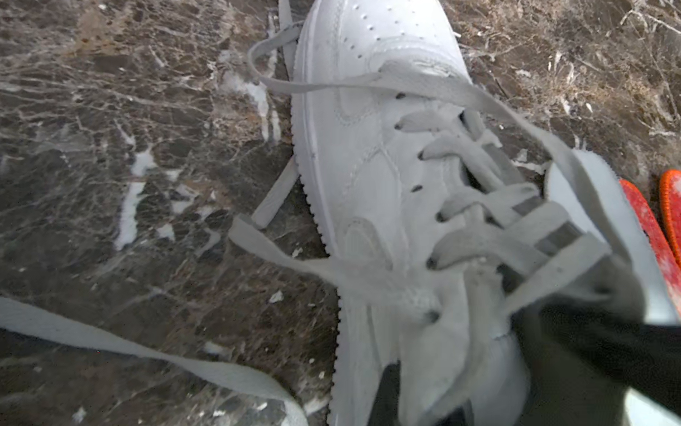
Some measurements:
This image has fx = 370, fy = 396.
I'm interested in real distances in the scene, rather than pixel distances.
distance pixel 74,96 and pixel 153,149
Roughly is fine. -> approx 3 centimeters
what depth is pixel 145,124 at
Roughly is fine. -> I'd estimate 18 centimeters.
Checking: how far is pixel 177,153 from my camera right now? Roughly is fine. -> Close to 18 centimeters.
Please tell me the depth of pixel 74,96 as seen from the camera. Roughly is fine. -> 17 centimeters.
